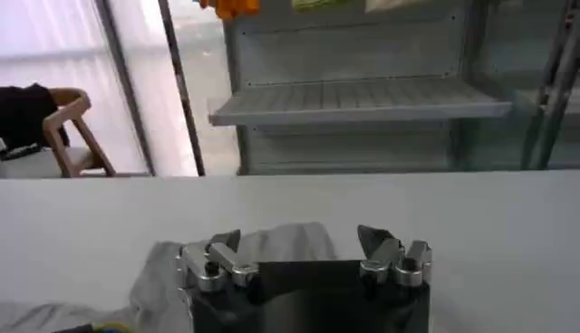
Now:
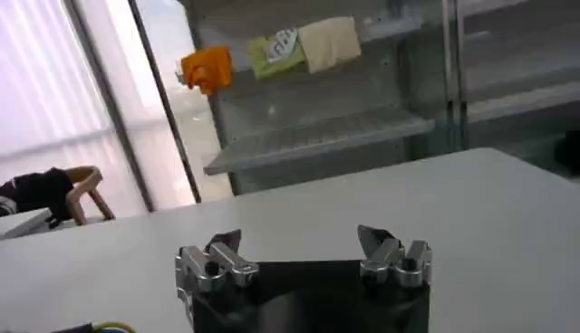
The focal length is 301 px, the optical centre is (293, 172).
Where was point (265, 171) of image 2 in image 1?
[280, 129]
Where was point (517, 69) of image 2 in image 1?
out of view
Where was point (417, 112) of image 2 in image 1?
[483, 88]
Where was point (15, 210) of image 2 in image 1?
out of view
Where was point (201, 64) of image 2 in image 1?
out of view
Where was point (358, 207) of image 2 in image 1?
[469, 254]
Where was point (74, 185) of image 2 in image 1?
[58, 107]
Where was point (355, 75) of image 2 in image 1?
[412, 27]
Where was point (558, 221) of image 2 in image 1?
out of view
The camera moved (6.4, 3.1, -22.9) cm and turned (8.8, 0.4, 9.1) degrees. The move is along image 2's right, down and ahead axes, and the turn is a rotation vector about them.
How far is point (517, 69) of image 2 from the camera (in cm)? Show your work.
In image 1: out of view, so can't triangulate
Estimated depth ≈ 137.7 cm
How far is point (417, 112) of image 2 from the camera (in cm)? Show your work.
In image 1: (483, 88)
Lens distortion: small
Without the rotation = (483, 88) rotated by (-8.8, -0.4, -9.1) degrees = (462, 109)
Parallax in x = 462 - 417 = 45 px
Pixels from centre = 462 - 293 = 169 px
Depth = (focal length × move right - pixels from centre × move ahead) / parallax = (301 × 6.4 - 169 × (-22.9)) / 45 = (1926.4 - (-3870.1)) / 45 = 5796.5 / 45 = 128.8 cm
